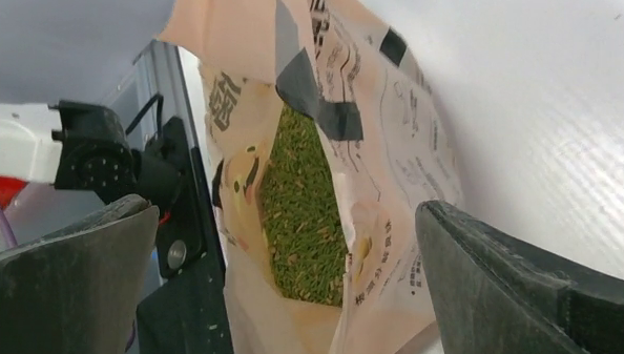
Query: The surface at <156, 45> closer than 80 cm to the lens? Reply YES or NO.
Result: YES
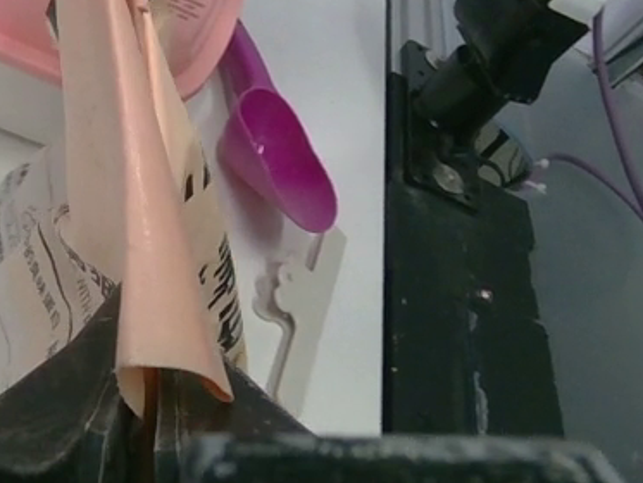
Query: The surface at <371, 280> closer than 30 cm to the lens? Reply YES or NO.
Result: NO
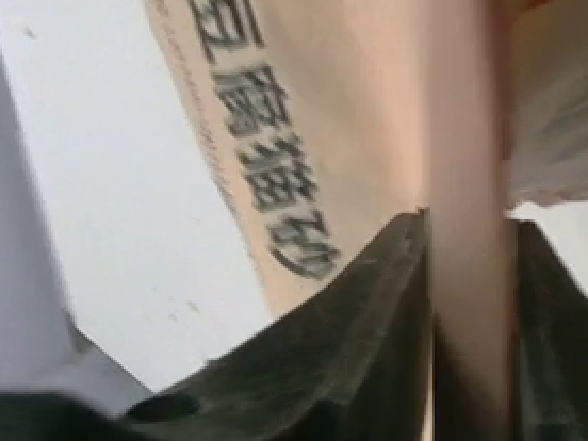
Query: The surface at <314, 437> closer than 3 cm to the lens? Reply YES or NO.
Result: NO
